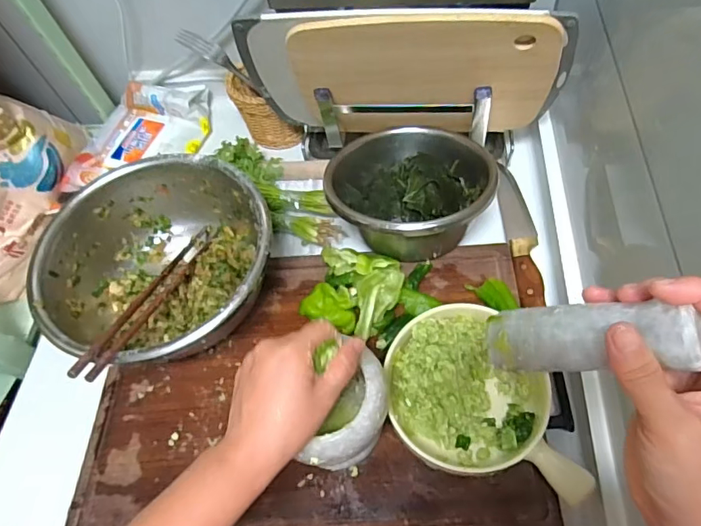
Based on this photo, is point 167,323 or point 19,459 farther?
point 19,459

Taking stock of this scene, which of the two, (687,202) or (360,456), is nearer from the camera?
(360,456)

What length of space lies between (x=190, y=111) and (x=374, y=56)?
0.346m

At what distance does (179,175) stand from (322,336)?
323 mm

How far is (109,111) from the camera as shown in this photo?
788mm

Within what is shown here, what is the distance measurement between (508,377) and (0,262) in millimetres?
625

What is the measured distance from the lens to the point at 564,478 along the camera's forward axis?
40.4 cm

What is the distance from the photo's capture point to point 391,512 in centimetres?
45.3

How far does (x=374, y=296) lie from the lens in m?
0.528

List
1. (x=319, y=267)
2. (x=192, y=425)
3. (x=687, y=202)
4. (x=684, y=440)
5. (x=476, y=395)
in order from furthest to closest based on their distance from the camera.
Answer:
(x=687, y=202) → (x=319, y=267) → (x=192, y=425) → (x=476, y=395) → (x=684, y=440)

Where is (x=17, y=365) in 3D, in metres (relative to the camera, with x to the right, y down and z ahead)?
(-0.393, 0.121, 0.630)

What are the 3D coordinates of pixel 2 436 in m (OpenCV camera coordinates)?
(-0.380, 0.190, 0.588)

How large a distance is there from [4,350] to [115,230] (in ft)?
0.609

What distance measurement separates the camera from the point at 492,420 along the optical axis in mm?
469

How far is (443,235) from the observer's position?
549 mm

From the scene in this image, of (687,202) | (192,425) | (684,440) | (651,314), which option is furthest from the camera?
(687,202)

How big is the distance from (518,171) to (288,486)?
1.612 feet

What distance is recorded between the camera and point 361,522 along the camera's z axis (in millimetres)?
453

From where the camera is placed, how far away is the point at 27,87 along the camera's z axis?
85.8cm

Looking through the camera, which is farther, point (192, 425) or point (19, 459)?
point (19, 459)

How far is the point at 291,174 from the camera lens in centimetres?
68.7

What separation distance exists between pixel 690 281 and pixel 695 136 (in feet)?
1.884

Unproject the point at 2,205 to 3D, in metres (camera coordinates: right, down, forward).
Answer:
(-0.424, -0.073, 0.646)
